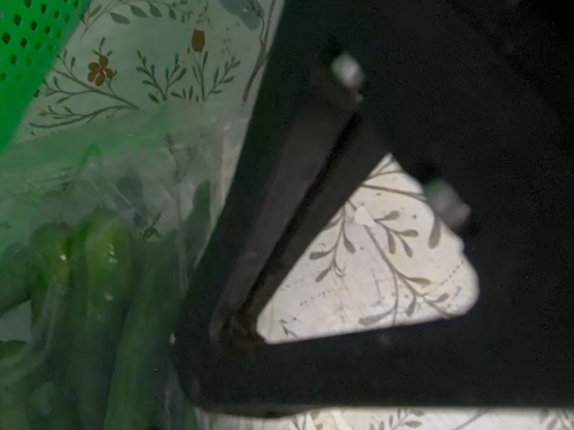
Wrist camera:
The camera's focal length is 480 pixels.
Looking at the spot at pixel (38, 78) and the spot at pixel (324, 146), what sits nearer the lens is the spot at pixel (324, 146).
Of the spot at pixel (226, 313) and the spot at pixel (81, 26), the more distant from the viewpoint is the spot at pixel (81, 26).
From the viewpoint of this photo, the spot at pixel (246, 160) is 83 millimetres away.
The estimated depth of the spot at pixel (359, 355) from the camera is 78 millimetres.
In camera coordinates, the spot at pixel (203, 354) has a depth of 94 millimetres.
